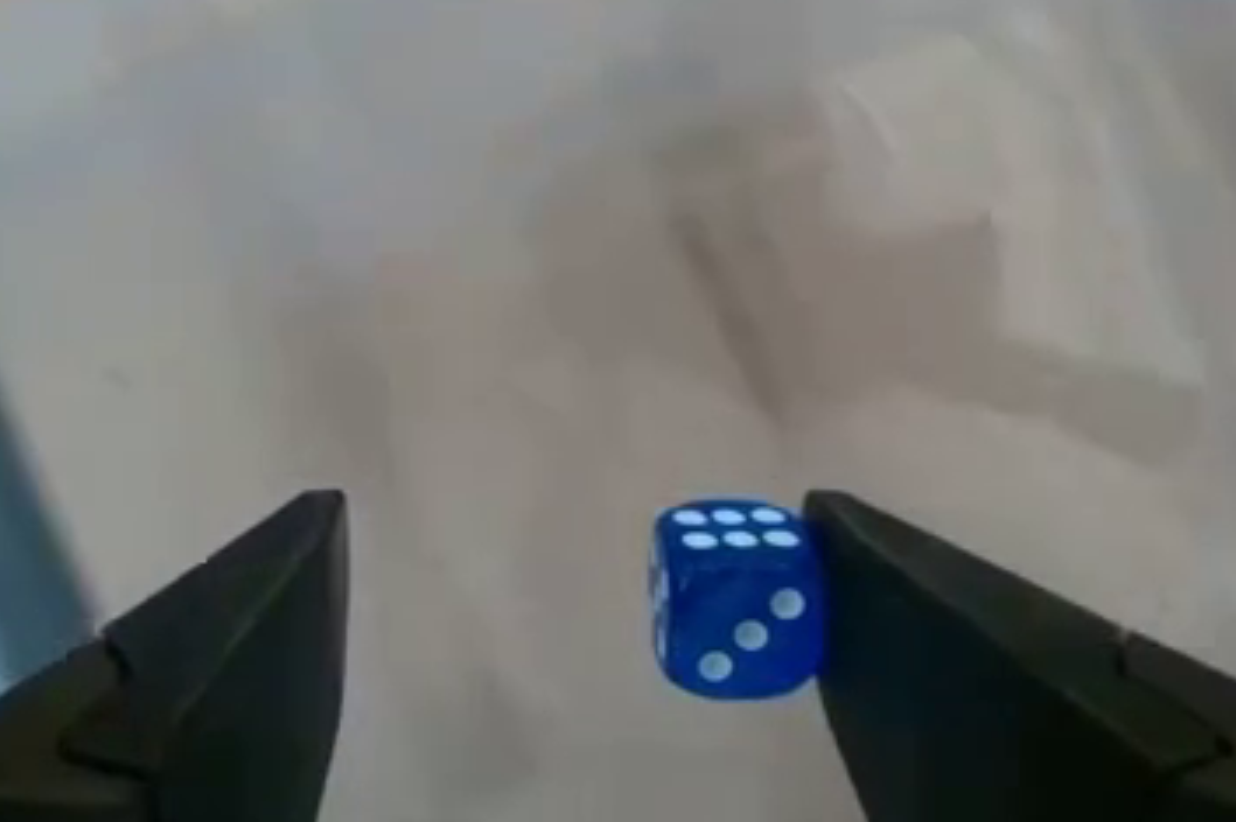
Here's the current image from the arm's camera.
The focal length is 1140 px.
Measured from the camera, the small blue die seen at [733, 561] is 10.2 centimeters away.
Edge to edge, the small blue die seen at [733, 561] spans 1.5 centimeters.
